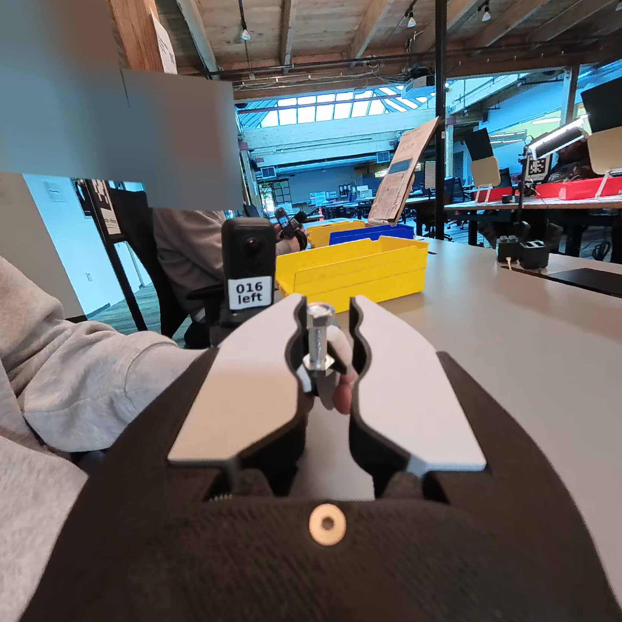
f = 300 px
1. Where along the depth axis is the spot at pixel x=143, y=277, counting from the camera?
4875 millimeters.
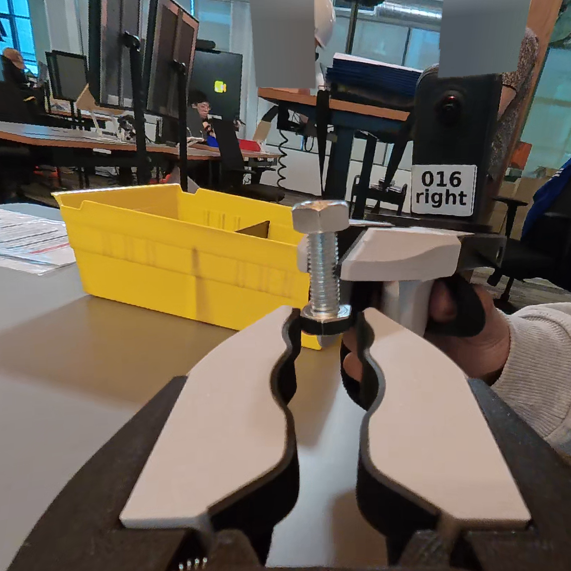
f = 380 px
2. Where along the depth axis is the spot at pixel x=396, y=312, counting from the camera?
149 millimeters.
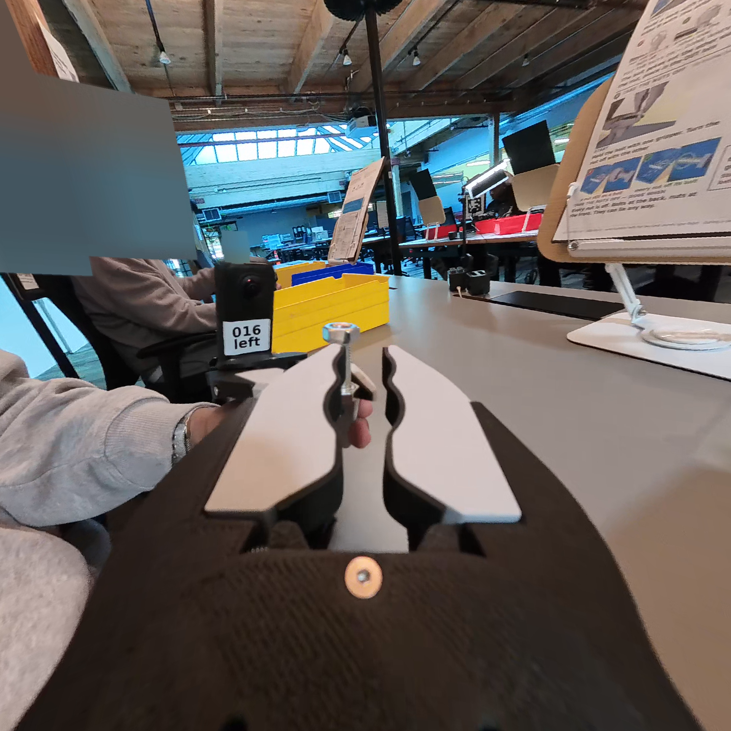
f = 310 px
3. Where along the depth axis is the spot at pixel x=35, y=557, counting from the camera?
220 millimeters.
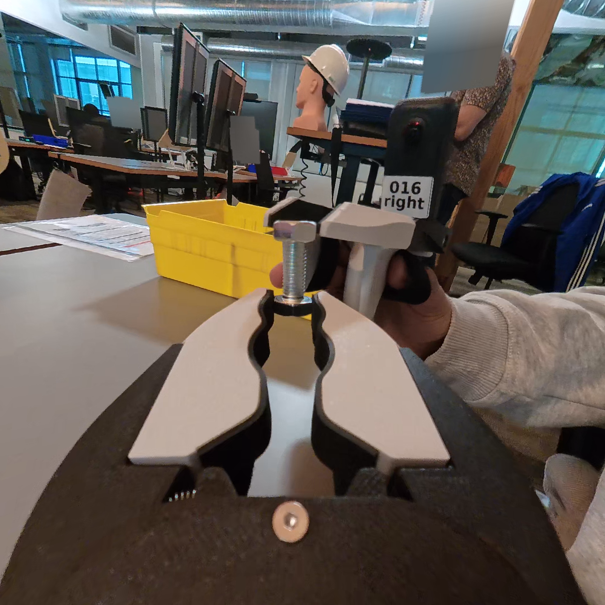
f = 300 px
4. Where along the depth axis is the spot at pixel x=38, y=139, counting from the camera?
3958 millimeters.
